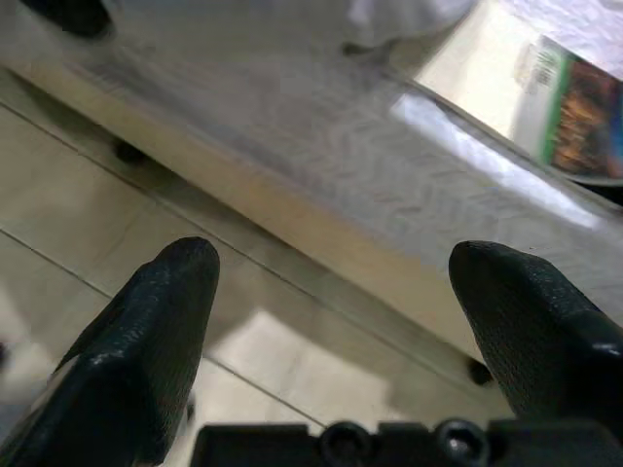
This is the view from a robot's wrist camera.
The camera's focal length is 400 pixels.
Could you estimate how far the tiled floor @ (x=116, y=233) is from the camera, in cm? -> Around 70.8 centimetres.
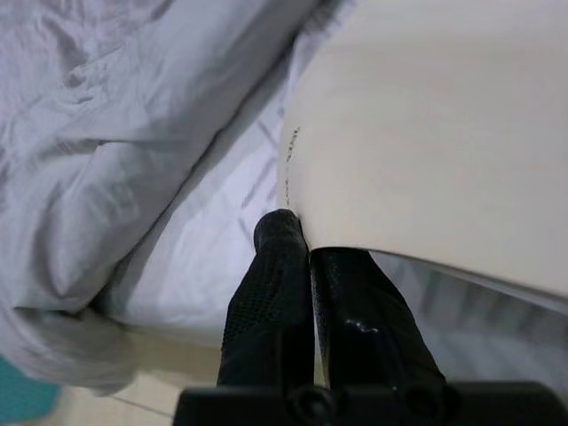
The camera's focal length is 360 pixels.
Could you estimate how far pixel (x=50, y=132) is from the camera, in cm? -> Around 35.4 centimetres.
